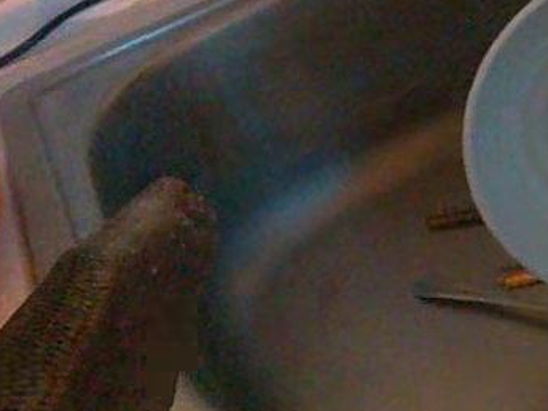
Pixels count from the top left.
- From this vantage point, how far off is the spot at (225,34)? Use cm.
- Roughly 43.5 cm from the viewpoint.
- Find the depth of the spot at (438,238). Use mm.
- 470 mm.
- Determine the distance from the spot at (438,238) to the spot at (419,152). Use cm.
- The distance is about 8.8 cm.
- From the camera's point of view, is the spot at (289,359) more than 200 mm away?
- yes
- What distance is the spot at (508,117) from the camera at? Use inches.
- The depth is 12.3 in.
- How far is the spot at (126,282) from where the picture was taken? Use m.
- The depth is 0.077 m.
